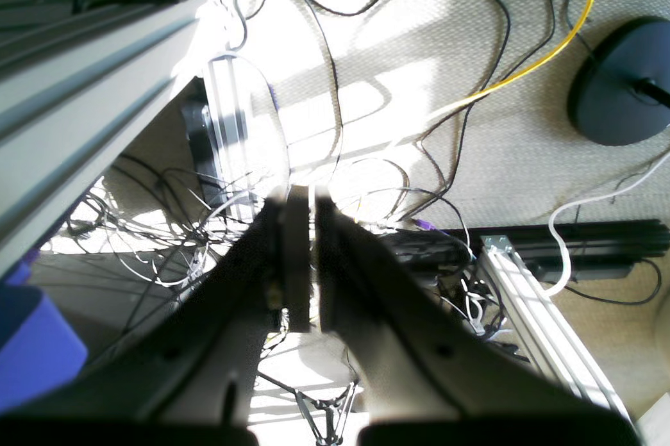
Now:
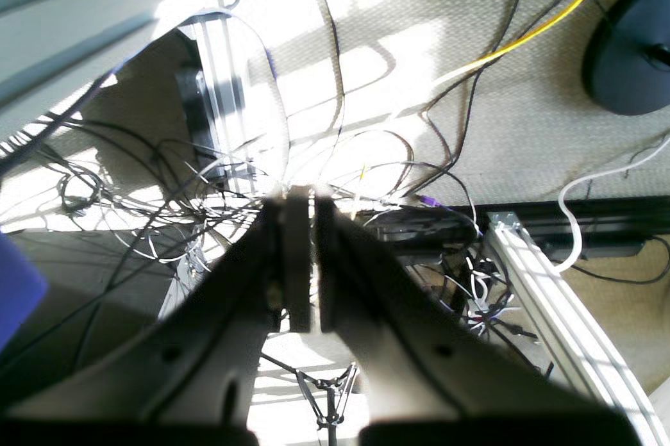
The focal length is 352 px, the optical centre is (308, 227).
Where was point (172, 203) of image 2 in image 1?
[175, 226]
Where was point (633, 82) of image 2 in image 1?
[616, 116]
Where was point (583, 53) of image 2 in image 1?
[569, 89]
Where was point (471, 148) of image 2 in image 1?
[464, 175]
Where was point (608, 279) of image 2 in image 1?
[599, 300]
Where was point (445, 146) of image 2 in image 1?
[439, 173]
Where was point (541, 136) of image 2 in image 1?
[531, 164]
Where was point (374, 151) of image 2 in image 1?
[371, 178]
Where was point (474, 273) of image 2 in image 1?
[469, 295]
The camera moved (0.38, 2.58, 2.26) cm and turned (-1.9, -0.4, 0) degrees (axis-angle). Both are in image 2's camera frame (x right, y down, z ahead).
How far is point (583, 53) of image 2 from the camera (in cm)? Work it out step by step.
In image 1: (569, 89)
Lens distortion: small
With the camera's turn undone = (569, 89) rotated by (1.9, 0.4, 0) degrees = (576, 75)
Disparity in y = 75 - 53 = 22 px
Pixels from centre = 75 - 227 = -152 px
Depth = (focal length * move down - pixels from centre * move ahead) / disparity = (352 * 2.58 - (-152) * 2.26) / 22 = (908.16 - (-343.52)) / 22 = 1251.68 / 22 = 56.9 cm
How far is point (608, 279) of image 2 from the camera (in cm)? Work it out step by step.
In image 1: (599, 300)
Lens distortion: small
With the camera's turn undone = (599, 300) rotated by (1.9, 0.4, 0) degrees = (601, 288)
Disparity in y = 288 - 279 = 9 px, too small to triangulate
Depth: about 89.8 cm
